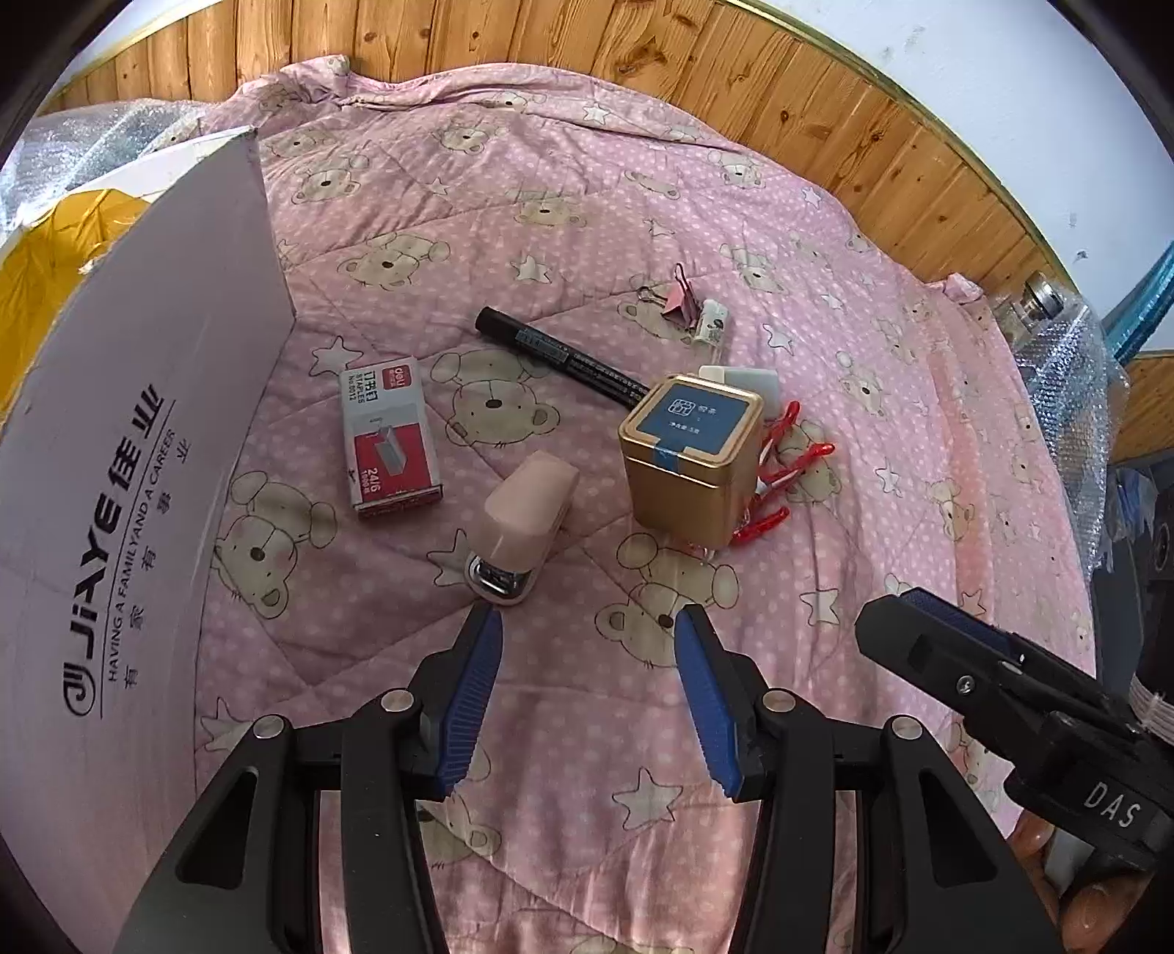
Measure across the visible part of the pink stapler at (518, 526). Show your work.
True span ≈ 2.6 cm
Opposite edges: (483, 509), (552, 543)
Span in the image = √((552 - 483)² + (543 - 509)²) = 77 px
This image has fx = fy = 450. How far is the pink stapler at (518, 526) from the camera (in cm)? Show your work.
Distance = focal length × true span / span in the image = 450 × 2.6 / 77 = 15.2 cm
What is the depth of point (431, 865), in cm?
12.0
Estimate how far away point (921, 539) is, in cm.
25.4
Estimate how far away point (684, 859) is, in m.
0.143
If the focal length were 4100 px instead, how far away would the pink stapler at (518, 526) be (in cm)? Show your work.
Distance = focal length × true span / span in the image = 4100 × 2.6 / 77 = 138.4 cm
